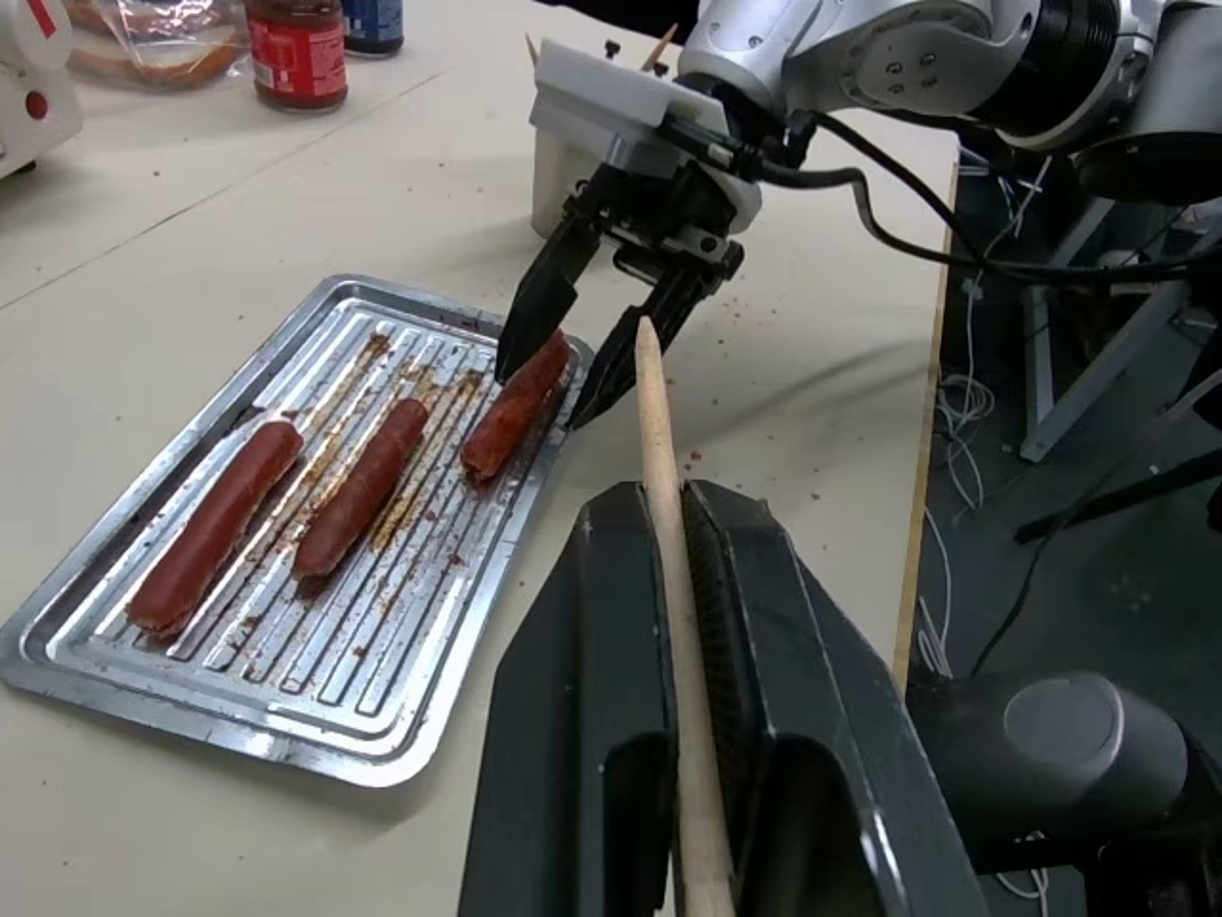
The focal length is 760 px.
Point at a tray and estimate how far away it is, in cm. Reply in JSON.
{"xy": [333, 679], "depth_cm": 24.1}
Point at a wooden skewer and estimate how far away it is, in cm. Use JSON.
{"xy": [701, 816], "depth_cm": 6.6}
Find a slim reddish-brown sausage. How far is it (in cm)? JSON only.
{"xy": [503, 428], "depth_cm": 32.0}
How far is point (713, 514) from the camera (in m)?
0.080
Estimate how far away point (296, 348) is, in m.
0.353
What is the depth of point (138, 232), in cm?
40.4
